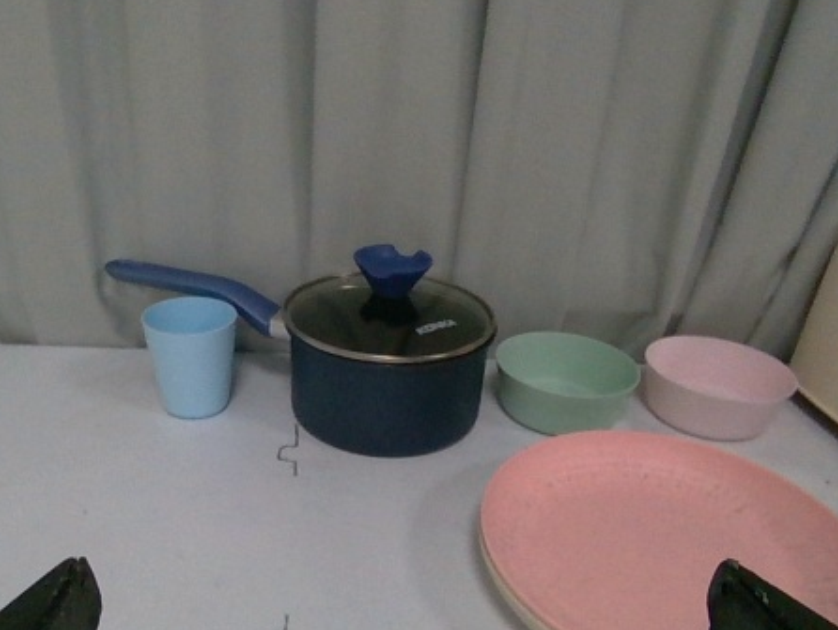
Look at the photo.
Q: Which side would I find the pink plate at [607, 527] on relative to my fingers, left or right?
1) left 2) right
A: 2)
Q: Along the direction of approach, how far does the pink plate at [607, 527] lie ahead of the tips?
1) 3 inches 2) 12 inches 3) 23 inches 4) 7 inches
A: 2)
